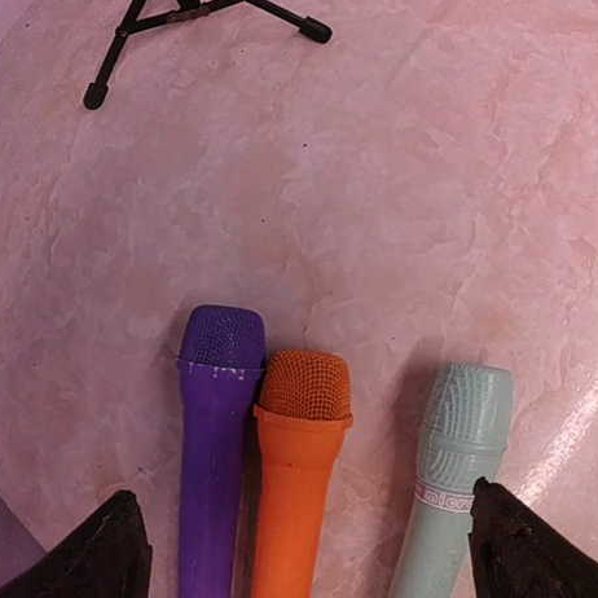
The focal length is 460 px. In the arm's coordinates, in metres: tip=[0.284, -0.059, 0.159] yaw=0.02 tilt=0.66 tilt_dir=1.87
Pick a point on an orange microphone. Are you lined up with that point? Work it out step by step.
Orange microphone: pixel (303, 410)
Where the gripper would land if lowered vertically: (367, 428)
Error right in the picture: about -0.025 m
Error up in the picture: about 0.014 m
Picture right, in the arm's axes = (cos(yaw), sin(yaw)) = (cos(0.02), sin(0.02)) = (1.000, 0.020)
Picture up, in the arm's axes = (-sin(yaw), cos(yaw)) = (-0.020, 1.000)
Move = error right * picture right + error up * picture up = -0.025 * (1.000, 0.020) + 0.014 * (-0.020, 1.000) = (-0.025, 0.013) m
Goal = tip + move = (0.284, -0.059) + (-0.025, 0.013) = (0.259, -0.046) m
Length of the move = sqrt((-0.025)^2 + 0.013^2) = 0.028 m
Lined up (within 0.02 m)? 0.028 >= 0.02, so no
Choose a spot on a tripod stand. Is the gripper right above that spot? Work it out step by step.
Tripod stand: pixel (311, 31)
Where the gripper would land if lowered vertically: (367, 428)
Error right in the picture: about -0.020 m
Error up in the picture: about 0.251 m
Picture right, in the arm's axes = (cos(yaw), sin(yaw)) = (cos(0.02), sin(0.02)) = (1.000, 0.020)
Picture up, in the arm's axes = (-sin(yaw), cos(yaw)) = (-0.020, 1.000)
Move = error right * picture right + error up * picture up = -0.020 * (1.000, 0.020) + 0.251 * (-0.020, 1.000) = (-0.025, 0.251) m
Goal = tip + move = (0.284, -0.059) + (-0.025, 0.251) = (0.259, 0.192) m
Length of the move = sqrt((-0.025)^2 + 0.251^2) = 0.252 m
Lined up (within 0.02 m)? 0.252 >= 0.02, so no
